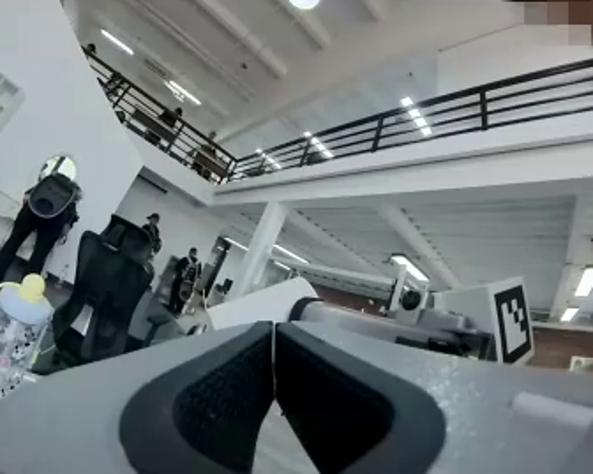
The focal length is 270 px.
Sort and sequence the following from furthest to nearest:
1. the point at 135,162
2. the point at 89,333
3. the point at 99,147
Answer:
the point at 135,162 > the point at 99,147 > the point at 89,333

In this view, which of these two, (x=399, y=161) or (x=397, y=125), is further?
(x=397, y=125)

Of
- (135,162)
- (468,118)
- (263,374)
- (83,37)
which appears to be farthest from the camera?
(83,37)

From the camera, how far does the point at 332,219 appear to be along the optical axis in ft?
14.072

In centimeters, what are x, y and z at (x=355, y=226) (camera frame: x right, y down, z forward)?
(93.7, -15.7, 420.1)

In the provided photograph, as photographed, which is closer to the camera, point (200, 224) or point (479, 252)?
point (479, 252)

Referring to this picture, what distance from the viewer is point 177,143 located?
5175mm

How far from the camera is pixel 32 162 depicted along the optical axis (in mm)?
2324

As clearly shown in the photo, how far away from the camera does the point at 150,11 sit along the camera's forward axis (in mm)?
4024

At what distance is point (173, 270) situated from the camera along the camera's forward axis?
18.979 feet

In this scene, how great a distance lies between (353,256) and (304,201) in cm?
223.1

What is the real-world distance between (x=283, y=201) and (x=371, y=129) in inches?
63.06

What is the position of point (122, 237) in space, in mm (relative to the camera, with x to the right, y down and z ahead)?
(-930, 25, 1269)

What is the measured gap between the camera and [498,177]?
6.018 feet

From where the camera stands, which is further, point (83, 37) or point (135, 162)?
point (83, 37)

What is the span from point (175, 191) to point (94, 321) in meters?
4.691

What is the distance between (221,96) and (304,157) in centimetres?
365.4

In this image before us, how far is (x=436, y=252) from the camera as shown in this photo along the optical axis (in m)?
3.990

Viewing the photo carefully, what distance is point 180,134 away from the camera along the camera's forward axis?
525.2 centimetres

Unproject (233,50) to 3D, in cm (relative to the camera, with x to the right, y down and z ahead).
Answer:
(-135.1, -412.0, 487.5)

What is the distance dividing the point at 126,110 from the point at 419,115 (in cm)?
524.4

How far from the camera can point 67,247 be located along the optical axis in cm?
286.7

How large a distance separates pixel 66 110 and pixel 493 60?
5.497 m
